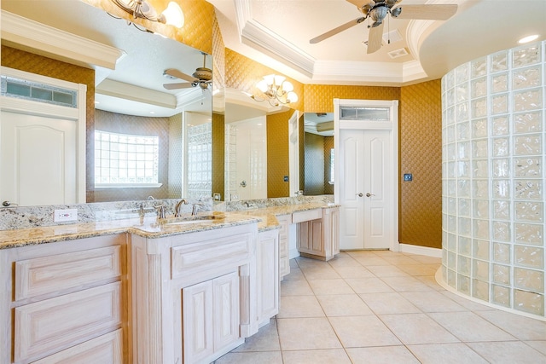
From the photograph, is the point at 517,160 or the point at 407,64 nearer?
the point at 517,160

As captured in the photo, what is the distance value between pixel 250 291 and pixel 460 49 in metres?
3.43

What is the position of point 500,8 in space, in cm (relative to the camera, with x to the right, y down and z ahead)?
(195, -149, 231)

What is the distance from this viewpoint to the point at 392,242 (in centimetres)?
448

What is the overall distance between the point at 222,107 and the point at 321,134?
6.51ft

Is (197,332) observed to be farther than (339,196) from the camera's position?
No

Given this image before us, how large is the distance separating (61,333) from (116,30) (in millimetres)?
1931

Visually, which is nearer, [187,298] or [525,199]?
[187,298]

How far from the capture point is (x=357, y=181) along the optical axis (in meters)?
4.51

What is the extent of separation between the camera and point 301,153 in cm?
411

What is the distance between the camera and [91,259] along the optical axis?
1.43 metres

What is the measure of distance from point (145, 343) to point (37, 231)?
0.85 m

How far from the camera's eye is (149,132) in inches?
86.6

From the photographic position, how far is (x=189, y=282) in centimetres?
155

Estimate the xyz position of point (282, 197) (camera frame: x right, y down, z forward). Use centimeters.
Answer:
(14, 22, 384)

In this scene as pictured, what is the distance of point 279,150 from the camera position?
3.73 meters

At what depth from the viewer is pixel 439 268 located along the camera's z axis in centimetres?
356

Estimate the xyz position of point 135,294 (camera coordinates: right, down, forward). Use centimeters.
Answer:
(-76, 62, 150)

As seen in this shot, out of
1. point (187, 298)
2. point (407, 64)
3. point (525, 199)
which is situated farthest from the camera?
point (407, 64)

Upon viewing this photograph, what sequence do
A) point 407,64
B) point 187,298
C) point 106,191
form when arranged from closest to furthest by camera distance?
1. point 187,298
2. point 106,191
3. point 407,64

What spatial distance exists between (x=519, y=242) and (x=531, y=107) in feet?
3.77

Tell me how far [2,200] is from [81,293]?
0.72 meters

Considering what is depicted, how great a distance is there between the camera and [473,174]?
103 inches
